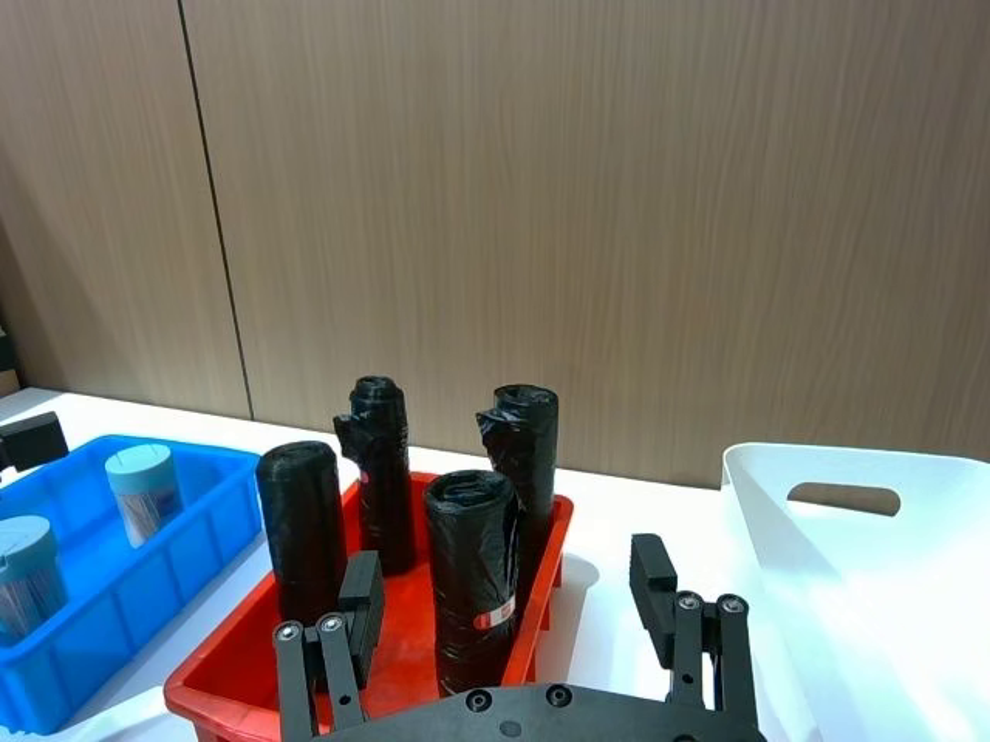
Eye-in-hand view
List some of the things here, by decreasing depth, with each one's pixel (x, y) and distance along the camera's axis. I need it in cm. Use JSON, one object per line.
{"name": "black plastic bag roll", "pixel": [375, 433], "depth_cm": 43.9}
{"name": "white plastic basket", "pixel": [884, 622], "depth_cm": 43.0}
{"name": "black plastic bag roll", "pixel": [518, 435], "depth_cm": 40.7}
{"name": "blue plastic bin", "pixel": [119, 597], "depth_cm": 39.4}
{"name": "red plastic bin", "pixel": [228, 687], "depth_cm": 34.2}
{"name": "black plastic bag roll", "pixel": [297, 481], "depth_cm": 33.3}
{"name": "black plastic bag roll", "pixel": [472, 517], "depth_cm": 29.4}

